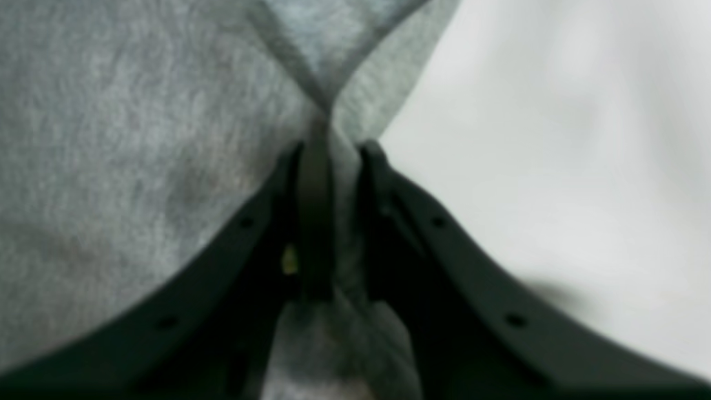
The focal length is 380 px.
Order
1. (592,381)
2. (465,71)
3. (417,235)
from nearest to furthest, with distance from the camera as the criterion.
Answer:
(592,381) < (417,235) < (465,71)

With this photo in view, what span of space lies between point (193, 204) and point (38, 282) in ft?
0.28

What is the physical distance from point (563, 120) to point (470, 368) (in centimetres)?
7.9

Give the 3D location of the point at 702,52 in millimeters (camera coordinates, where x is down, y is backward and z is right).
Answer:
(-39, -100, 91)

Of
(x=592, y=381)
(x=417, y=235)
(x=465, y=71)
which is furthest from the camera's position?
(x=465, y=71)

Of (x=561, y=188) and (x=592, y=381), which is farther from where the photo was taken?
(x=561, y=188)

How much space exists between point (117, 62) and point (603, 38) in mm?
150

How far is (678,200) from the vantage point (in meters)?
0.10

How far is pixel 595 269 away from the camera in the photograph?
11.2cm

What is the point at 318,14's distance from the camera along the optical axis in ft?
0.38

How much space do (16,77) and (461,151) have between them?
171 millimetres

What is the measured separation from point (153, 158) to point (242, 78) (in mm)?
41

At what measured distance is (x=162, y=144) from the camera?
12.1 centimetres

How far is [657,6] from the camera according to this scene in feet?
0.33

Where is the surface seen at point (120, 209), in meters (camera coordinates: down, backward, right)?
(0.003, -0.128, -0.081)

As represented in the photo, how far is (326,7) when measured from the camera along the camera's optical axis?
0.12 meters

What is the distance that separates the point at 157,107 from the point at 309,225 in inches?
2.81

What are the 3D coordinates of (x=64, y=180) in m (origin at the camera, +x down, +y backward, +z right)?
(-0.007, -0.133, -0.106)

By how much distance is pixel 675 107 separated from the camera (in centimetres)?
10.3

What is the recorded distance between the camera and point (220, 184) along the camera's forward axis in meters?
0.12

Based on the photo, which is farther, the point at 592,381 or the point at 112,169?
the point at 112,169

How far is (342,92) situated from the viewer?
4.27 inches

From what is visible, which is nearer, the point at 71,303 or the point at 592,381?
the point at 592,381
